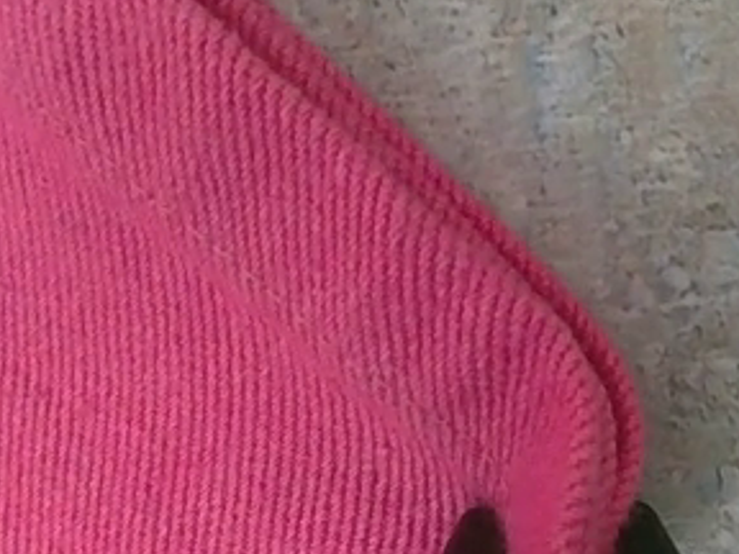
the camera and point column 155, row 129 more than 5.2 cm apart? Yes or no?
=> yes
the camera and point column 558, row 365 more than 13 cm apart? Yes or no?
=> no
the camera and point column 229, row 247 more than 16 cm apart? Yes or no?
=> no
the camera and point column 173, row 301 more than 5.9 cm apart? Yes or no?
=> yes
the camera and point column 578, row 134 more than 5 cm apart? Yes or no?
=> yes
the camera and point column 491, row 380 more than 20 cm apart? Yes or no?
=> no
